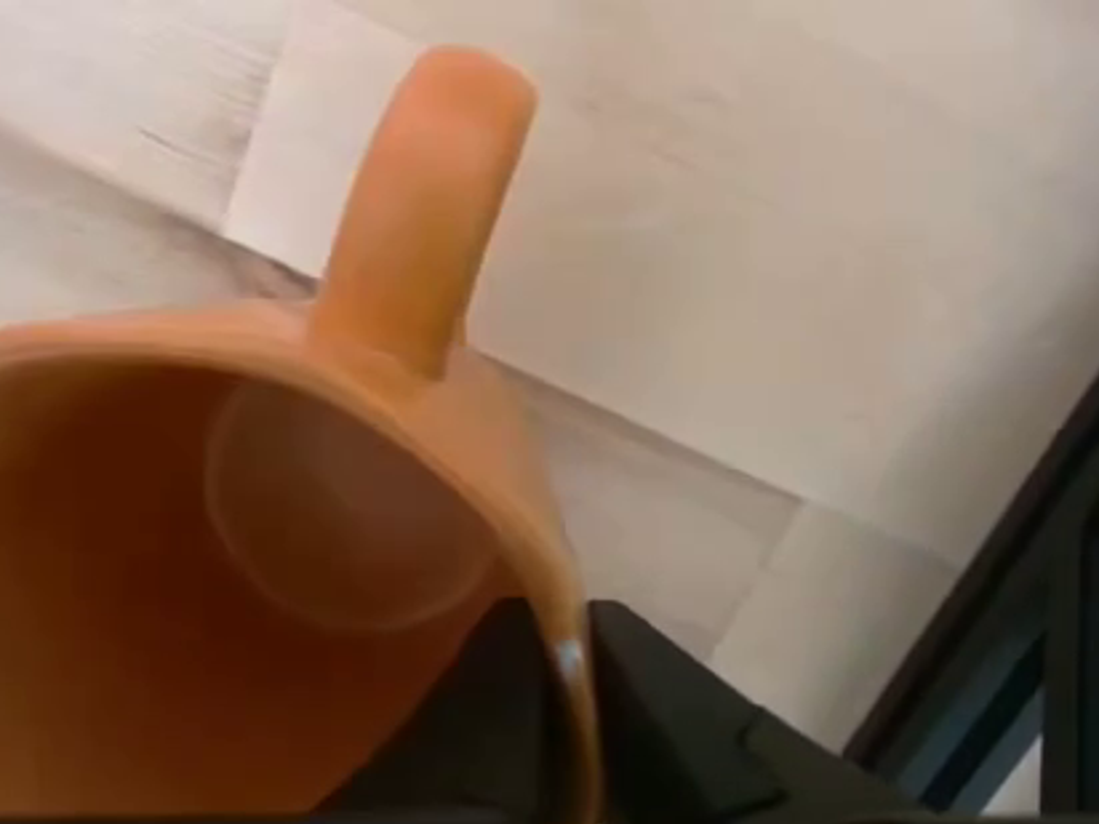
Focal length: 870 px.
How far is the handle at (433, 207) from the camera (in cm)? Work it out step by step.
Physical size ≈ 1.6 cm
Edge pixels: (356, 181), (493, 227)
Size in the image = √((493 - 356)² + (227 - 181)²) = 145 px
Depth = focal length × physical size / size in the image = 870 × 1.6 / 145 = 9.6 cm
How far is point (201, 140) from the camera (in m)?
0.160
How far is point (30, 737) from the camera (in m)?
0.114
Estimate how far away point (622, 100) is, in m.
0.154
